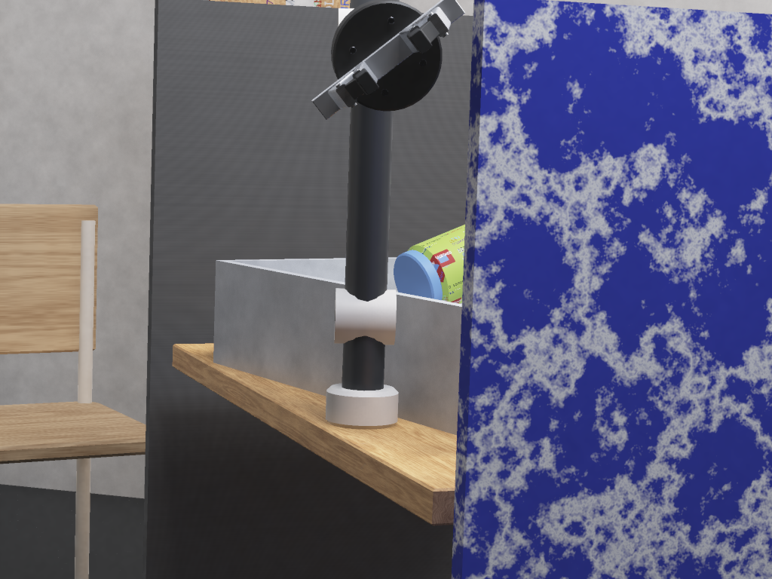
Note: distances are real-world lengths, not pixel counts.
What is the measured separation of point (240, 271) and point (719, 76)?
0.78 meters

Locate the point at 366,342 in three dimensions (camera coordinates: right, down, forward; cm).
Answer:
(-1.9, 5.0, 164.1)

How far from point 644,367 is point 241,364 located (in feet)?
2.43

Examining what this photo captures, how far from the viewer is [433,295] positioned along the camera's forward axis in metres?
1.96

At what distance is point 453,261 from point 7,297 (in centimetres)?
160.6

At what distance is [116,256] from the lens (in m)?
4.67

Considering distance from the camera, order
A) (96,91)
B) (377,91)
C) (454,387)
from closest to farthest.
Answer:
(377,91) < (454,387) < (96,91)

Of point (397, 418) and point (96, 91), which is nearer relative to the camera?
point (397, 418)

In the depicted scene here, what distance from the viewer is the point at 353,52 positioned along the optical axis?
1.23 m

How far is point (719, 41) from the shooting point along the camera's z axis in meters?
1.33

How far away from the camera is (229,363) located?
2009 mm

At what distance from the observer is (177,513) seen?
7.560ft

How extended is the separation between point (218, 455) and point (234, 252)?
0.884 ft

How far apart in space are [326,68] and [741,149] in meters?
1.04

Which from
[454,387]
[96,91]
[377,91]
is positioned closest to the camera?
[377,91]

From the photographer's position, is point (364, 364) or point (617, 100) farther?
point (364, 364)

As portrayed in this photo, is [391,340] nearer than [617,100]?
No

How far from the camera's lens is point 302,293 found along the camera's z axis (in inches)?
73.31

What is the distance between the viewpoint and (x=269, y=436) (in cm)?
233.8

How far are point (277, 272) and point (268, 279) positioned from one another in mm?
22

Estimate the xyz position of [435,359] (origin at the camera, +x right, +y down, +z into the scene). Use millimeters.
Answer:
(47, 66, 1651)

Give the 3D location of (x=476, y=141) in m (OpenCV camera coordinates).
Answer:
(0.066, -0.108, 1.277)

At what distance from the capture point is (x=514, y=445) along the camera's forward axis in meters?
1.31
